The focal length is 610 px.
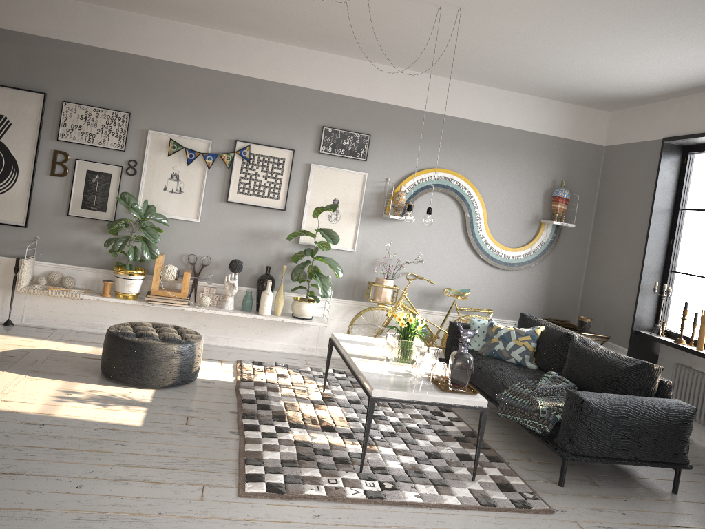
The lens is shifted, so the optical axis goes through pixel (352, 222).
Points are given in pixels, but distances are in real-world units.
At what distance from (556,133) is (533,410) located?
3.48 metres

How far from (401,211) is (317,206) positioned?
85cm

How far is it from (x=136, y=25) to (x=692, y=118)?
513 centimetres

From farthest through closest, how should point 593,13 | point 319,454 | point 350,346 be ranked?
point 350,346
point 593,13
point 319,454

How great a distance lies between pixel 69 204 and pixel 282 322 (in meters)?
2.28

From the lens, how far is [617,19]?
13.1ft

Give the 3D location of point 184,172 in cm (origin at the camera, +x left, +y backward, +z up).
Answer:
(159, -579, 48)

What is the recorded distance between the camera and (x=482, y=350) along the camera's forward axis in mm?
5435

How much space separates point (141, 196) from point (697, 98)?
5.13 m

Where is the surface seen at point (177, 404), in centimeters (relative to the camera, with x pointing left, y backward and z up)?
(120, -416, -124)

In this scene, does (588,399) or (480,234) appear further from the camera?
(480,234)

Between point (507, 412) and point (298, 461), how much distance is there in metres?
1.62

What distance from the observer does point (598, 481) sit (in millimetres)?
3971

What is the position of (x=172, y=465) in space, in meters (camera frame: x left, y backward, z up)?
(0.96, -3.26, -1.30)

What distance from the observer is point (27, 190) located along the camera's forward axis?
5.53m

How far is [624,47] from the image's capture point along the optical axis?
4521mm

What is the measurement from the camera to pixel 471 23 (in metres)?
4.51

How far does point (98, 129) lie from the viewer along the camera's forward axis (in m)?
5.62

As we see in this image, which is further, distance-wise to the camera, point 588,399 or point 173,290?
point 173,290

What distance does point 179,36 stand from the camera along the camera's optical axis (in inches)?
226

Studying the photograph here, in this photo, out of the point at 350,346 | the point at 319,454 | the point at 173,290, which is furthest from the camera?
the point at 173,290

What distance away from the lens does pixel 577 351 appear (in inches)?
185

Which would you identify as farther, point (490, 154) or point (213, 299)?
point (490, 154)
